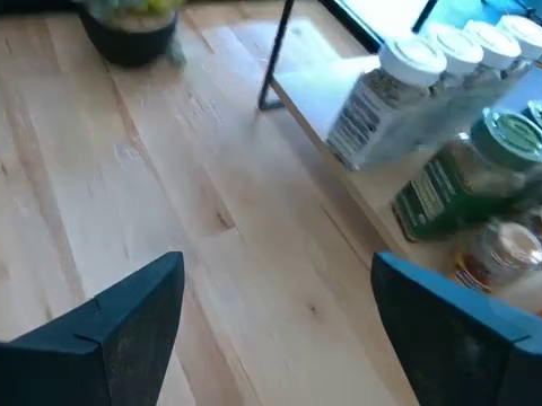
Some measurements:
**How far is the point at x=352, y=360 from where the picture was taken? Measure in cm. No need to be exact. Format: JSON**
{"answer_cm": 28}

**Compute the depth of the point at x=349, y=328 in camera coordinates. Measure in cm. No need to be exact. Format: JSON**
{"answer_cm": 30}

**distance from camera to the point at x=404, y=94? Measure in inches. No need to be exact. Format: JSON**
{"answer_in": 10}

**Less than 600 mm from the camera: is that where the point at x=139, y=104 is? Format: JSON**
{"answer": true}

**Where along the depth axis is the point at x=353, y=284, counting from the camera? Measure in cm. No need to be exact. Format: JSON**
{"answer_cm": 32}

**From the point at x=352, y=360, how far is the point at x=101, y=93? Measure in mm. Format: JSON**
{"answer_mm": 344}

